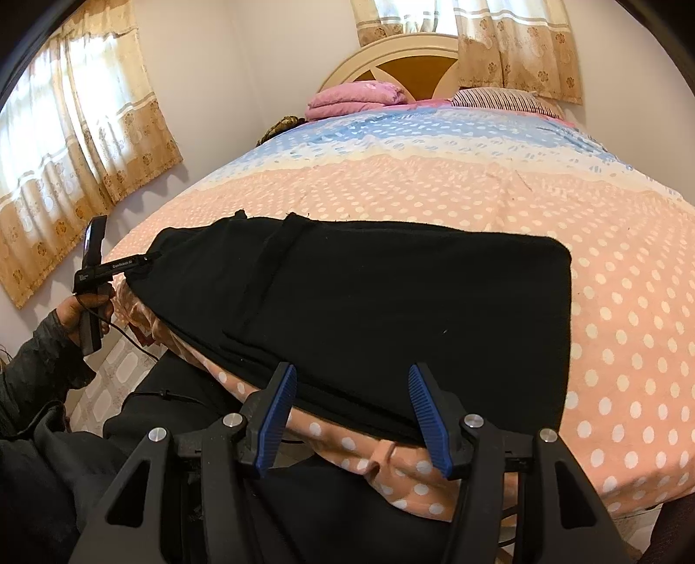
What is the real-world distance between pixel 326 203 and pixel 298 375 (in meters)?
0.22

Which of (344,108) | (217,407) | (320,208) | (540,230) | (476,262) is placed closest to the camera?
(476,262)

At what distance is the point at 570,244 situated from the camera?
0.16m

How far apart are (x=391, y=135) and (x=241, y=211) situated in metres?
0.52

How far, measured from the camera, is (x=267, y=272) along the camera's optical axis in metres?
0.21

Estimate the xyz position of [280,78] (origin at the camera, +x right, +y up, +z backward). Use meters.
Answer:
(-0.575, 1.773, -1.767)

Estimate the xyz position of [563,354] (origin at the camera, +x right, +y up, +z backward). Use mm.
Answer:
(113, -36, -102)

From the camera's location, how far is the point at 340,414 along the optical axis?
145 mm

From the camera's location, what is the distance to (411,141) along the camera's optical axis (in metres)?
0.55

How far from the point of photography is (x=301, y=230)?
0.23 meters

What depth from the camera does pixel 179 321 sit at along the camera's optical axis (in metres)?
0.23

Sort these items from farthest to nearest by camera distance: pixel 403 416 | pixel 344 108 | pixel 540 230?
1. pixel 344 108
2. pixel 540 230
3. pixel 403 416

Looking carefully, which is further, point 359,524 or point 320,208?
point 320,208

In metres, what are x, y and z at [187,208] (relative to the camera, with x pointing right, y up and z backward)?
(-0.422, 0.201, -0.599)

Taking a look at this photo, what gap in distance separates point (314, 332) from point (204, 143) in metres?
2.17

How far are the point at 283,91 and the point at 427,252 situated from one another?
7.986ft

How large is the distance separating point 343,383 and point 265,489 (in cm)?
14.2

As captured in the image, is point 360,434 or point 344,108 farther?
point 344,108

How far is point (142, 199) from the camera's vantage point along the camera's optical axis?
1.34 metres

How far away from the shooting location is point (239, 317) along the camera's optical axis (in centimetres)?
20.0

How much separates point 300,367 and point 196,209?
58.0 centimetres

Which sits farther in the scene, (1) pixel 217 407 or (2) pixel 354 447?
(1) pixel 217 407

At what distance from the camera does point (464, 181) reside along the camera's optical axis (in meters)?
0.30
